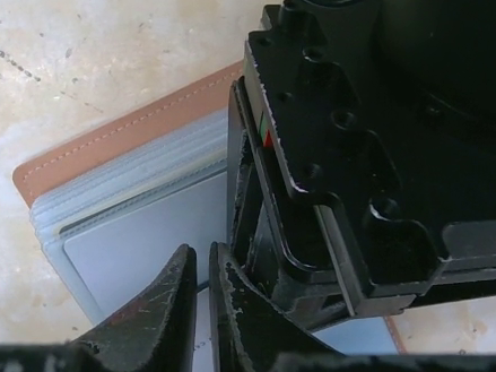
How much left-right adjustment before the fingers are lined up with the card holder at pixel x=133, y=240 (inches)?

left by 0.9 inches

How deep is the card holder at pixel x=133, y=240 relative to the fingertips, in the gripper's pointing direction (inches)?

0.4 inches

